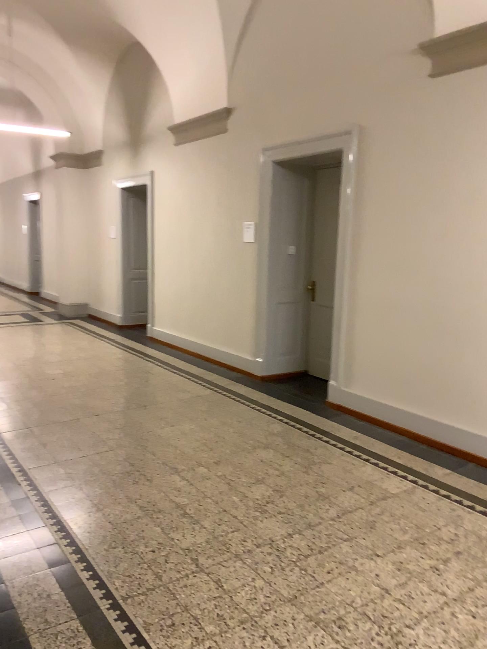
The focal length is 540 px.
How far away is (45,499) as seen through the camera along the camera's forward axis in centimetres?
317

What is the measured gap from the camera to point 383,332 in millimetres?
4562

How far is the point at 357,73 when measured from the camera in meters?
4.61

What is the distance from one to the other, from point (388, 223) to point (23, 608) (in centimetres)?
367

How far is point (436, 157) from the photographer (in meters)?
4.03

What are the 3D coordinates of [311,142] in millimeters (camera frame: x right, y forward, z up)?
(639, 4945, 1614)

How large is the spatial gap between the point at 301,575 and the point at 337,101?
390cm

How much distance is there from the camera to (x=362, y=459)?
3.88m

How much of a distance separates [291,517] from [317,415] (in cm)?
181

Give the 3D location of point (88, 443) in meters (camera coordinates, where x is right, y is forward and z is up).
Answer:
(-1.15, 4.03, -0.95)

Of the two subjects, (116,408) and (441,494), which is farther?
(116,408)

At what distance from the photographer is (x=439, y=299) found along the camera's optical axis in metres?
4.08

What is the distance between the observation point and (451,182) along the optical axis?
12.9 ft

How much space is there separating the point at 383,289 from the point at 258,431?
1583 mm

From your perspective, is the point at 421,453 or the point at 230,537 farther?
the point at 421,453

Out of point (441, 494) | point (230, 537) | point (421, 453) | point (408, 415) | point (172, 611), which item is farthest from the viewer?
point (408, 415)

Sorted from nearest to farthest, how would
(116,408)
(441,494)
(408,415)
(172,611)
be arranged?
(172,611)
(441,494)
(408,415)
(116,408)

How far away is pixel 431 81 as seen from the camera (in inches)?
159

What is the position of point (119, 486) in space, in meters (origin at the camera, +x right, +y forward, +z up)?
(-0.77, 3.35, -1.06)

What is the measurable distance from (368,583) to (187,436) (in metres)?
2.05

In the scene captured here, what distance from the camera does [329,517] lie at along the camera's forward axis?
3057 millimetres

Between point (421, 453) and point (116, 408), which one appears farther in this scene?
point (116, 408)

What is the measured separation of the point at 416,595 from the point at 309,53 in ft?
14.8
